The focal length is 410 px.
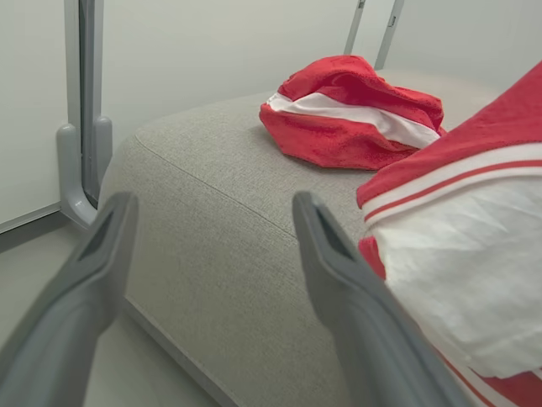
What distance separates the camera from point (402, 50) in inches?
53.17

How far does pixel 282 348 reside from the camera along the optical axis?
39.7 cm

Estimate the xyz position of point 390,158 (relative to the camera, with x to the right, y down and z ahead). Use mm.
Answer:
(128, -50, 457)

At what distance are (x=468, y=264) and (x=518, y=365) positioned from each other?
4.9cm

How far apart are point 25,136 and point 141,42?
11.14 inches

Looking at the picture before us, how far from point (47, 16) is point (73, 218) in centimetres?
37.8

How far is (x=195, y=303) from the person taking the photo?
463 mm

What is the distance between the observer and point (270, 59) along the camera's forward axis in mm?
1137

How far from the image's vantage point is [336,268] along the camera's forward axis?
0.078m

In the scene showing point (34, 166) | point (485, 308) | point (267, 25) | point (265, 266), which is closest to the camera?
point (485, 308)

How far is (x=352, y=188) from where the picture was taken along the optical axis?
1.421ft

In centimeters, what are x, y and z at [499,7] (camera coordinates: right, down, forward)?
(63.4, -54.6, 115.5)

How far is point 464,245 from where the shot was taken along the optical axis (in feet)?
0.692

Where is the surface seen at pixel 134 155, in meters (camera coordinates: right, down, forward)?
(-0.174, -0.062, 0.509)

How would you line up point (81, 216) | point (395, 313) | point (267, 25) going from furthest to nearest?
point (267, 25)
point (81, 216)
point (395, 313)

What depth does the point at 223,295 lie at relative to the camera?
43.0 cm

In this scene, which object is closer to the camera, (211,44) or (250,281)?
(250,281)

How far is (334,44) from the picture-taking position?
1.397 meters

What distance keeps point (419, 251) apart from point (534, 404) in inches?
3.59

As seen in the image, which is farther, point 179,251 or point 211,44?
point 211,44

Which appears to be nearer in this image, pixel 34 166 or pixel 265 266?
pixel 265 266

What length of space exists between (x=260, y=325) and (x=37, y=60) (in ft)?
1.781

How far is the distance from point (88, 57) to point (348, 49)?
1020mm
